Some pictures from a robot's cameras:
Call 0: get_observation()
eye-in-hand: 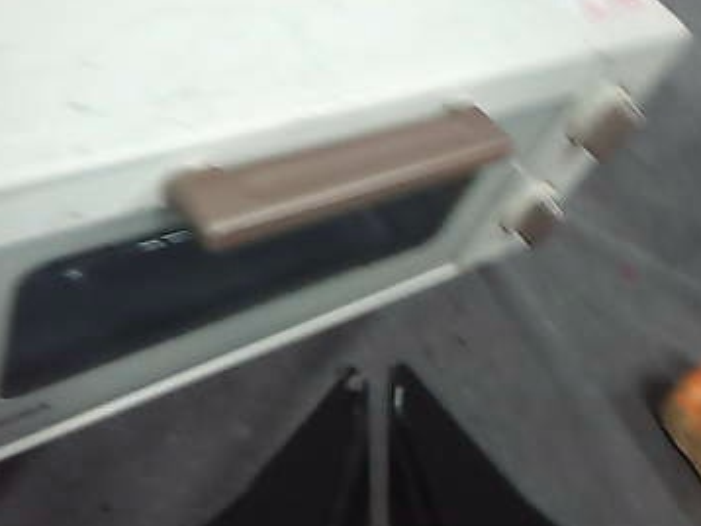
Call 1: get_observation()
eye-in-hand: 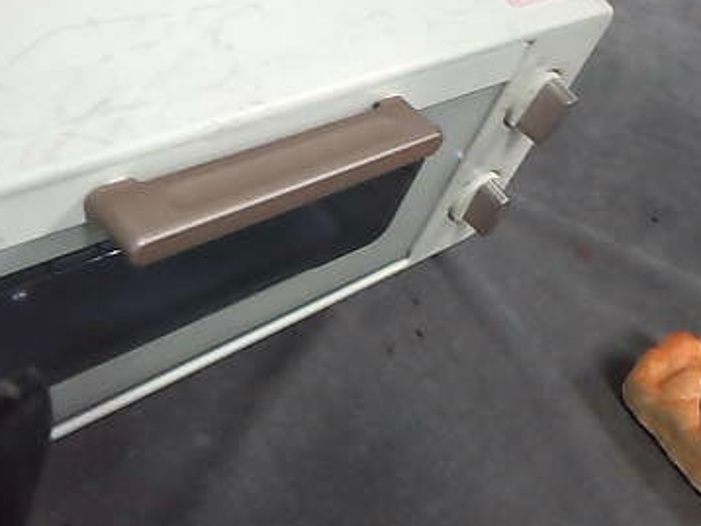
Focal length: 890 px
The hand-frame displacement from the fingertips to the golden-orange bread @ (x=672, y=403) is 165 millimeters right, 224 millimeters down and 324 millimeters forward.
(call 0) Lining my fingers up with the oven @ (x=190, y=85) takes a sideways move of 61 millimeters left.
